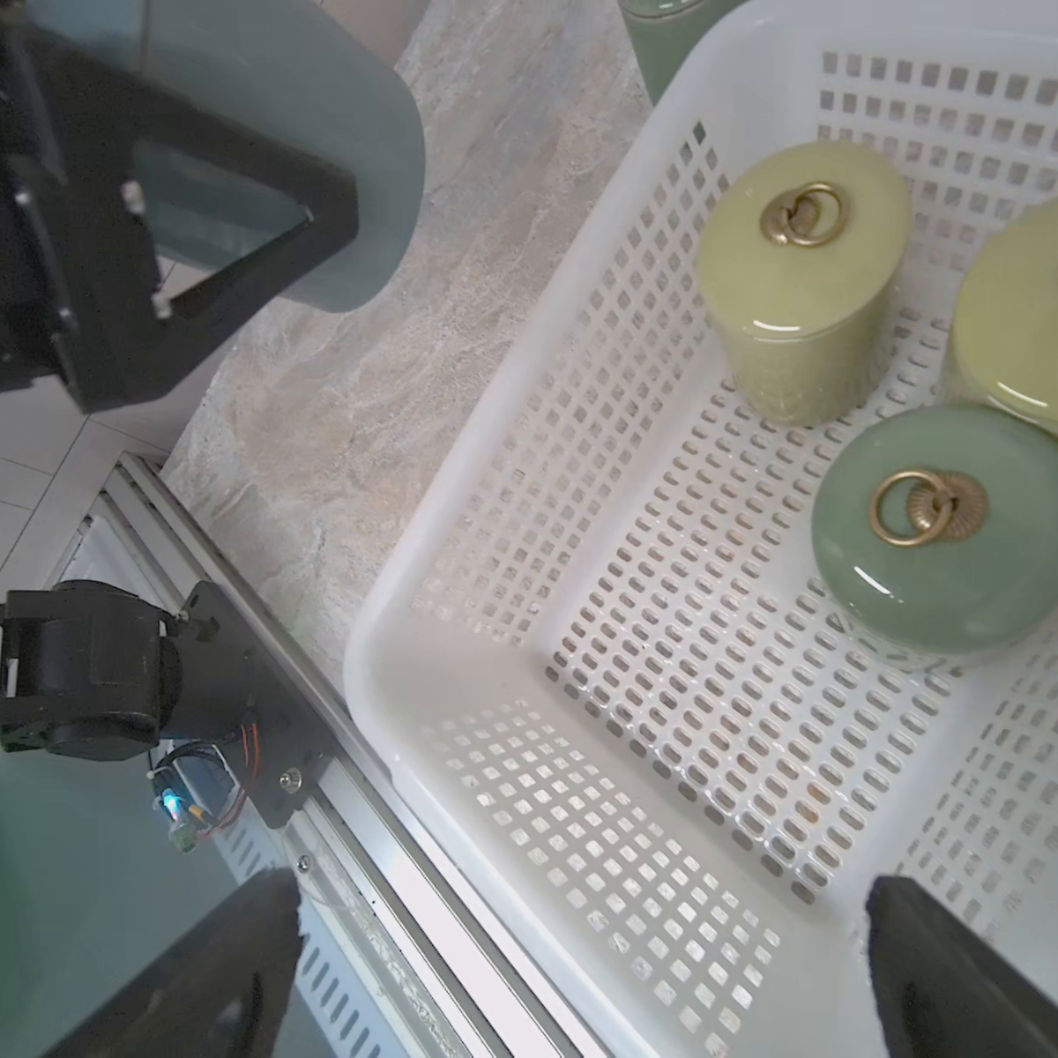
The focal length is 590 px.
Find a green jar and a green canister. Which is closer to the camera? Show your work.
Green jar: pixel (954, 509), depth ≈ 19.0 cm
Green canister: pixel (808, 229), depth ≈ 22.9 cm
Depths: 19.0 < 22.9
Closer: green jar
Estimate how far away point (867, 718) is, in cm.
27.8
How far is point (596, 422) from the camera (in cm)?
31.2
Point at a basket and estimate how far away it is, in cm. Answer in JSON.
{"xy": [672, 762], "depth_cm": 30.9}
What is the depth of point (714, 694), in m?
0.308
